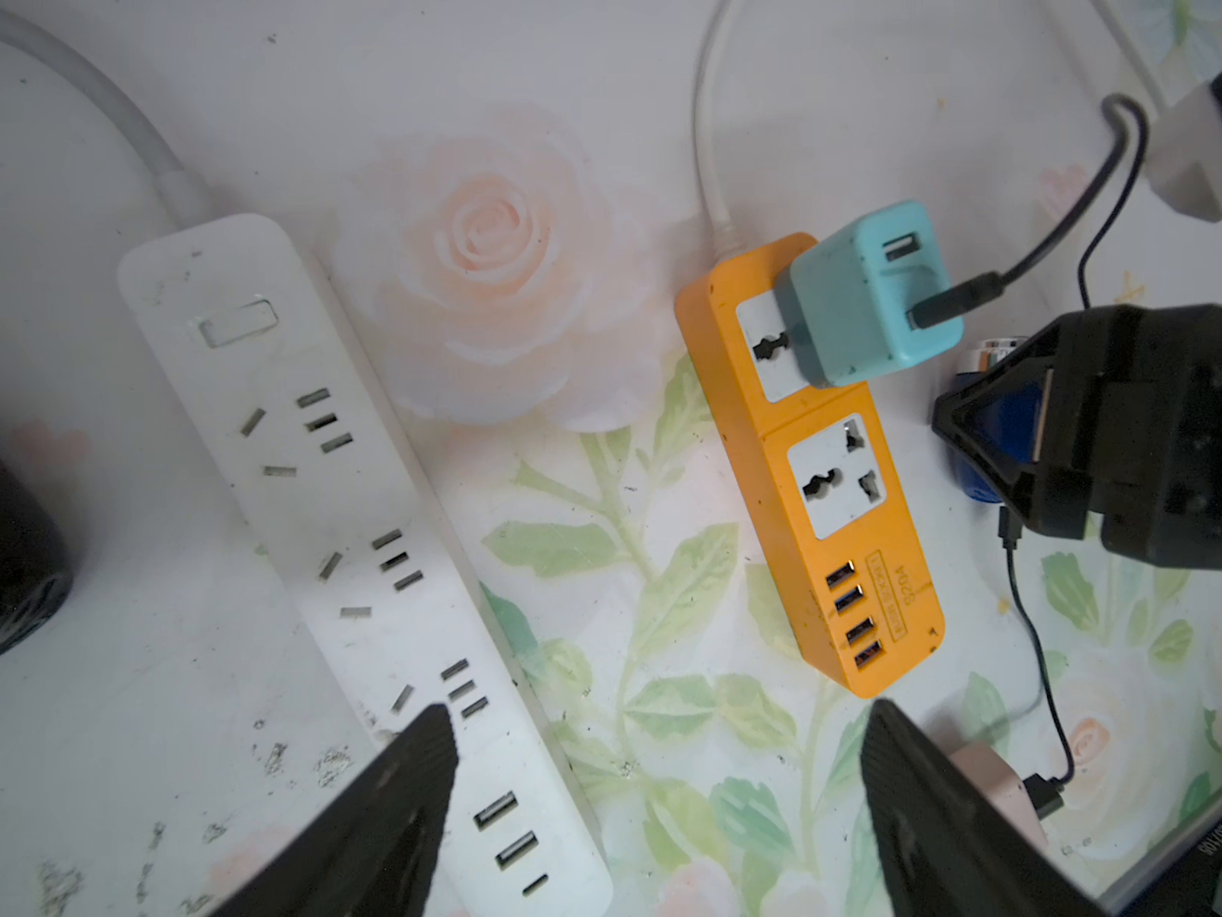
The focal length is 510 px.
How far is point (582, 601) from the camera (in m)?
0.19
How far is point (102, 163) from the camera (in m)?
0.15
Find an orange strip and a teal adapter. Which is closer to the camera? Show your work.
Orange strip: at (820, 555), depth ≈ 18.6 cm
Teal adapter: at (860, 309), depth ≈ 14.5 cm
Depths: 14.5 < 18.6
Closer: teal adapter
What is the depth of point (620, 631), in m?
0.19
